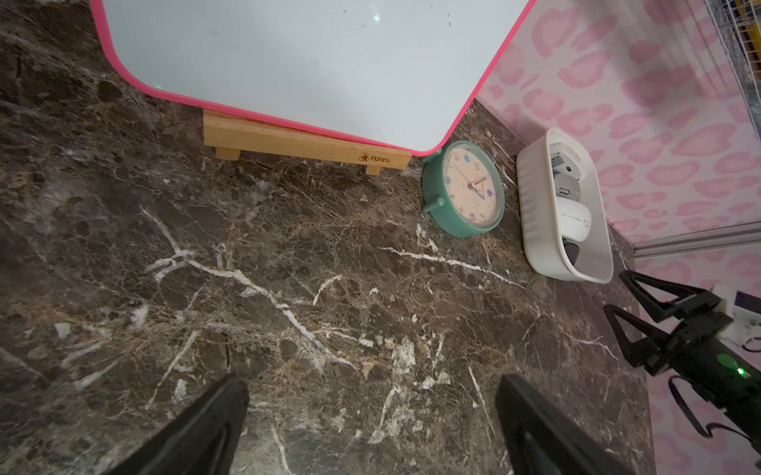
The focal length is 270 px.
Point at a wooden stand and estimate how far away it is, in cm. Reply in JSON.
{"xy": [234, 134], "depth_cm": 20.2}
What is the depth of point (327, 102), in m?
0.22
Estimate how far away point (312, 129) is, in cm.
23.7
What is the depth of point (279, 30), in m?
0.18
